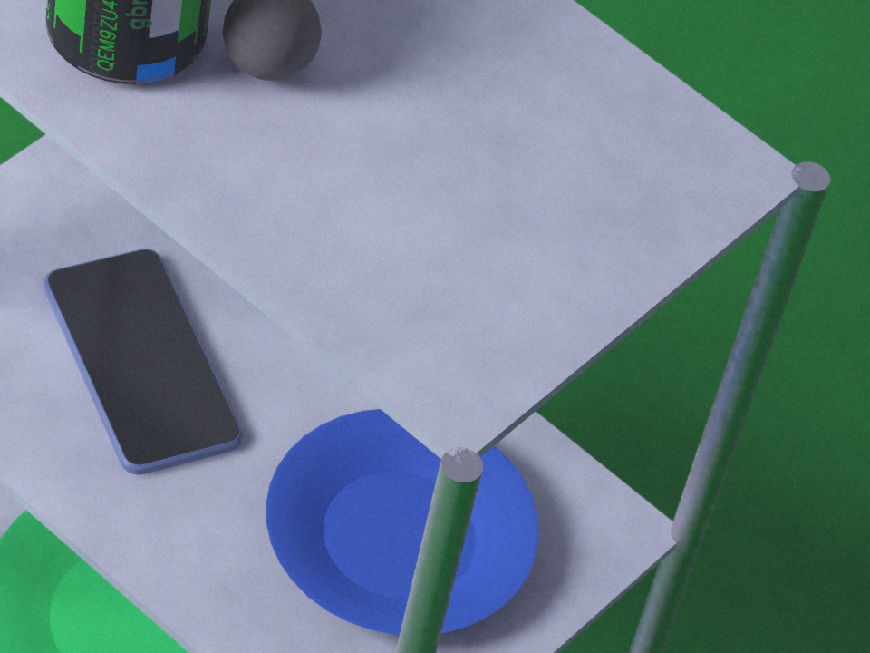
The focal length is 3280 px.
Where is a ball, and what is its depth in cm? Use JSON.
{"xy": [272, 36], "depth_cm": 153.2}
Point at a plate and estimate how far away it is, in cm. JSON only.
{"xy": [376, 521], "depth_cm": 178.3}
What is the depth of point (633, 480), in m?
2.22
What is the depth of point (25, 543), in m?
2.09
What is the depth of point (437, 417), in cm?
145.6
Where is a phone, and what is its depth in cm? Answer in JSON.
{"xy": [142, 361], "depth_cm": 182.3}
